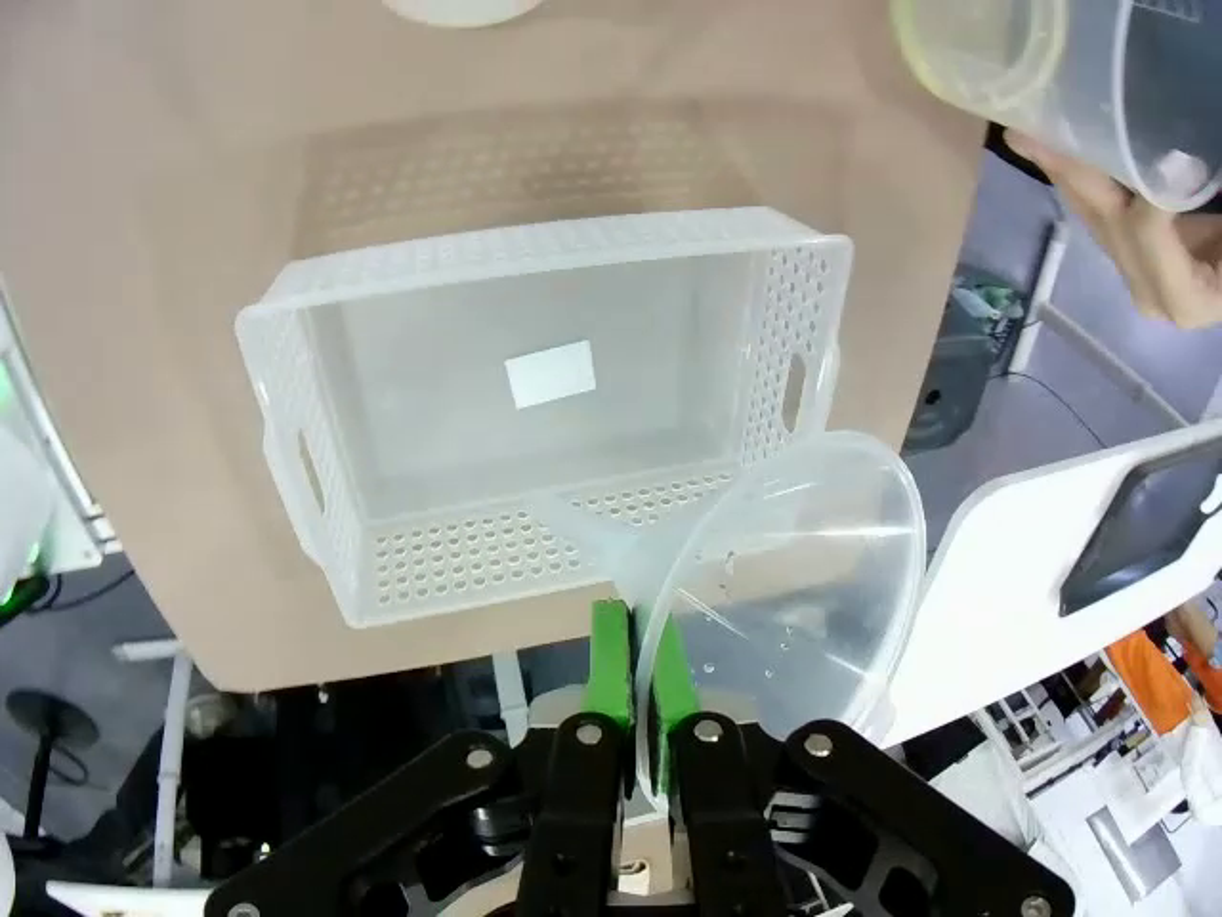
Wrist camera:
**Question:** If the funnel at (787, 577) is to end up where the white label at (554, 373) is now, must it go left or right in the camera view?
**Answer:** left

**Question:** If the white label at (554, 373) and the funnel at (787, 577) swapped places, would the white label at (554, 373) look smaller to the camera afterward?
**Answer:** no

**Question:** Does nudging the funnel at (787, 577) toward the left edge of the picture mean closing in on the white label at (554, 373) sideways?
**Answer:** yes

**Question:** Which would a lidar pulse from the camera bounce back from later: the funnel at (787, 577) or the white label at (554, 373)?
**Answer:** the white label

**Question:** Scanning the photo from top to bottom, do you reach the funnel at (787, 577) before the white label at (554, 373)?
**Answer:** no

